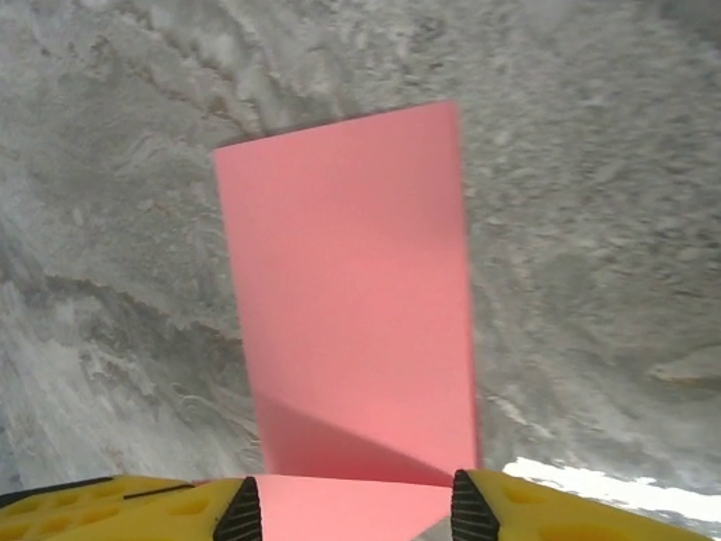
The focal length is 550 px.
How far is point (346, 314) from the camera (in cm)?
16.0
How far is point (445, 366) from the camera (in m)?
0.14
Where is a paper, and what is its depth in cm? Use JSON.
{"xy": [345, 212], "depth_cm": 15.1}
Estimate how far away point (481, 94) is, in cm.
11.5
